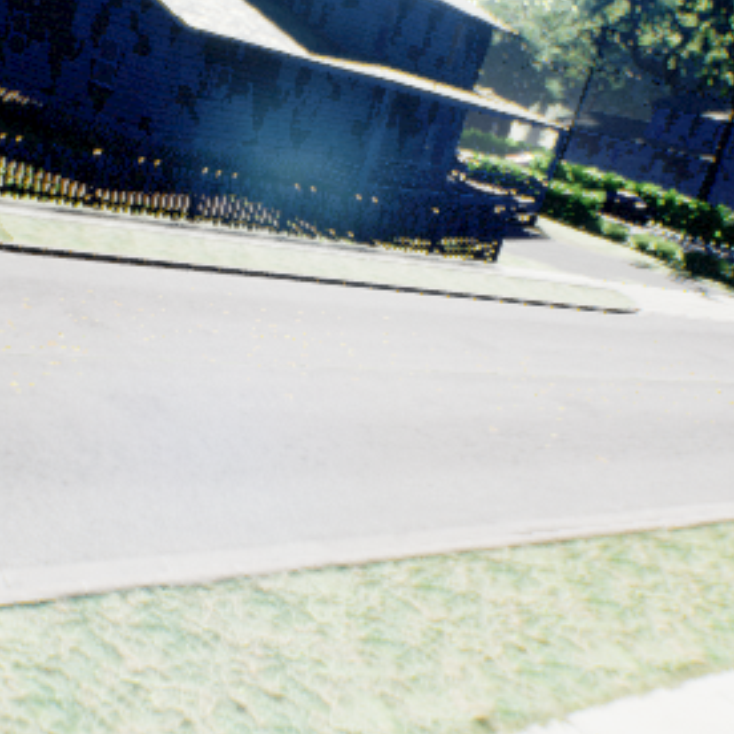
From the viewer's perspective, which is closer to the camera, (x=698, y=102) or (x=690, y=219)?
(x=690, y=219)

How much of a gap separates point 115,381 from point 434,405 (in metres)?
4.77

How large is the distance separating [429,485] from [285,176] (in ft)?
77.9

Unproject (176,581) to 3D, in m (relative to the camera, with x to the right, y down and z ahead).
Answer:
(-1.51, 1.65, 6.70)

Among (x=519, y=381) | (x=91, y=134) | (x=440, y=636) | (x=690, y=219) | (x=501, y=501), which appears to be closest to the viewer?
(x=440, y=636)

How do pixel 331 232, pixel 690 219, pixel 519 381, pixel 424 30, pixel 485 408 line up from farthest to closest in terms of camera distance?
pixel 690 219 → pixel 424 30 → pixel 331 232 → pixel 519 381 → pixel 485 408

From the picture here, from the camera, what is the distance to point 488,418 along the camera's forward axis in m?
12.8

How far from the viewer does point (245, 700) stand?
579 cm

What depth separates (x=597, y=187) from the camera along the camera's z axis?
206ft

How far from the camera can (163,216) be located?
18.8 meters

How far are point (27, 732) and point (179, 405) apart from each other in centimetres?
528

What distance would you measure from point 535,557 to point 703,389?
10.7m

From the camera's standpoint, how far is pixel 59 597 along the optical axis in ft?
19.9

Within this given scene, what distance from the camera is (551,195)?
147 ft

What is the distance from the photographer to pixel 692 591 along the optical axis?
370 inches

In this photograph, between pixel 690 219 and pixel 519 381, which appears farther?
pixel 690 219

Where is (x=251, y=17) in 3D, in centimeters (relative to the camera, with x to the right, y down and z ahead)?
(-405, -1222, 2829)

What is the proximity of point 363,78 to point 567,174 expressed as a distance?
42.2m

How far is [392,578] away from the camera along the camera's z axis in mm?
7767

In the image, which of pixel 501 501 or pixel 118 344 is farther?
pixel 118 344

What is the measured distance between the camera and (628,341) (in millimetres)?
20819

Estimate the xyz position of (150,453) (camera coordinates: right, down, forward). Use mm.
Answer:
(-2257, 862, 8661)

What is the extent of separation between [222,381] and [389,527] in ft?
11.0
